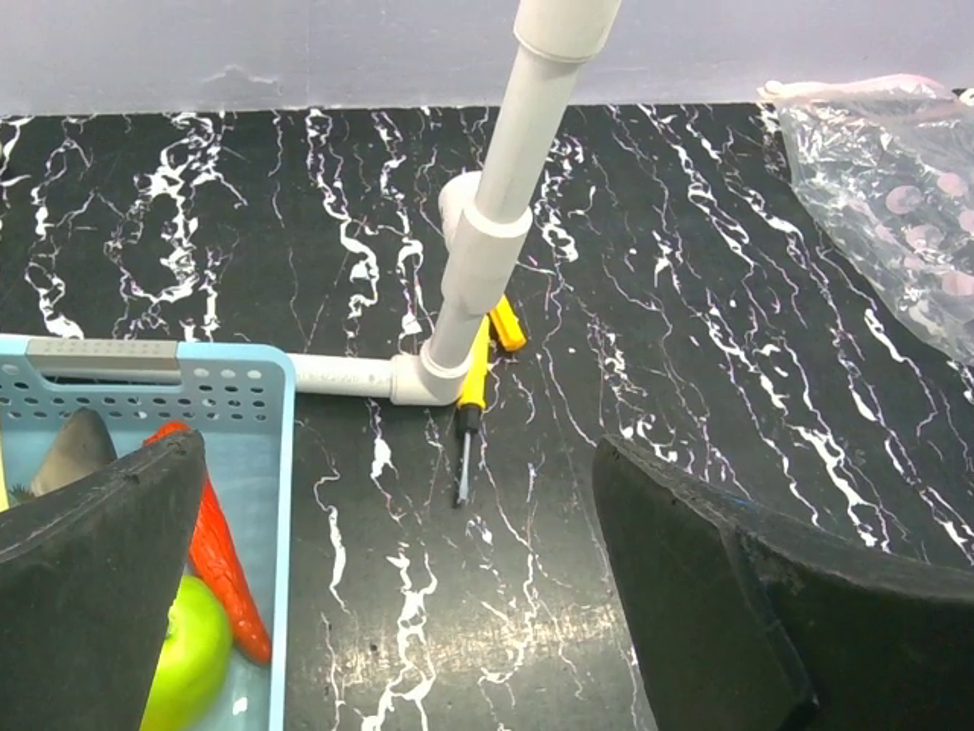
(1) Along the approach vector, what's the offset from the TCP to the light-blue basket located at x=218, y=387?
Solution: 15.3 cm
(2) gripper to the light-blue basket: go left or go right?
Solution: Left
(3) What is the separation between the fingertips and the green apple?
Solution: 20.4 cm
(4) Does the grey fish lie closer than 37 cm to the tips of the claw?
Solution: Yes
